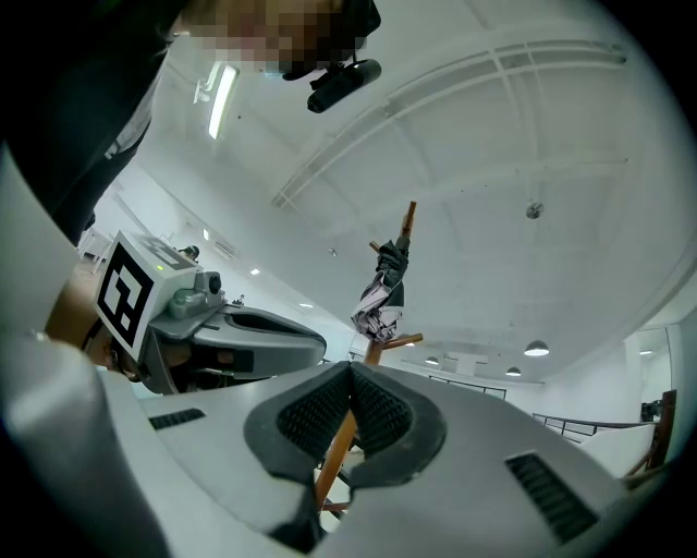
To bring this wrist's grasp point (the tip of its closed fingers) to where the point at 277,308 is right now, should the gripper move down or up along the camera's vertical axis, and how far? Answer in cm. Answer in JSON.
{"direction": "down", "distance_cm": 100.0}

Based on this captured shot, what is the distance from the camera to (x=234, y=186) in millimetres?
2819

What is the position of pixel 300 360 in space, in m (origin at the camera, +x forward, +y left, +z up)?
(0.134, 0.044, -0.072)

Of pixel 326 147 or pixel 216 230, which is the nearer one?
pixel 326 147

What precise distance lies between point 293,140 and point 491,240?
3.46 m

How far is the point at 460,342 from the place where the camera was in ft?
17.37

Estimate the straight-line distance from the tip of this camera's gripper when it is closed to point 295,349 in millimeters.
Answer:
48

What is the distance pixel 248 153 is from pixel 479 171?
12.041 feet

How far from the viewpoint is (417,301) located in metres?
4.43

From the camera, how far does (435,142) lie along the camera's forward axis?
1466 millimetres

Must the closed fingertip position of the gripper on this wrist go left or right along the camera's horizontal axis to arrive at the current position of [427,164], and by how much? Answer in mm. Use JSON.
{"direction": "right", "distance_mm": 1009}

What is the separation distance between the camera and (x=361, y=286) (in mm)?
4724

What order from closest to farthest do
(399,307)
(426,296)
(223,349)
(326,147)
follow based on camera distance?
1. (223,349)
2. (399,307)
3. (326,147)
4. (426,296)

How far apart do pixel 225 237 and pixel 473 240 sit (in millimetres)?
4838

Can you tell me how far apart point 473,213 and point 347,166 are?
198.2cm

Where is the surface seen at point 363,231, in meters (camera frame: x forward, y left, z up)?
(3.264, -0.281, 0.981)

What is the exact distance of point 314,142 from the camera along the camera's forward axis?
1898 mm

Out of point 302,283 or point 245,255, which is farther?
point 302,283

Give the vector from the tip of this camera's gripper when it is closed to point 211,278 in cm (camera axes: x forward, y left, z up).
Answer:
(3.4, 13.5, 5.4)

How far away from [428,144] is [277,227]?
3.24m

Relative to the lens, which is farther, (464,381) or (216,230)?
(464,381)

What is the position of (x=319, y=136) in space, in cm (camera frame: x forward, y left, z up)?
(180.6, 40.5, 194.9)

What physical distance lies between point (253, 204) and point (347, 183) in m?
2.17

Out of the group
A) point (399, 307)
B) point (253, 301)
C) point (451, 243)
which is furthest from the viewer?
point (253, 301)

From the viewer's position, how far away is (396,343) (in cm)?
32.1

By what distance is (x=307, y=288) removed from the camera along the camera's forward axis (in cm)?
413.8

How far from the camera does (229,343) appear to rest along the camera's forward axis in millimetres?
108
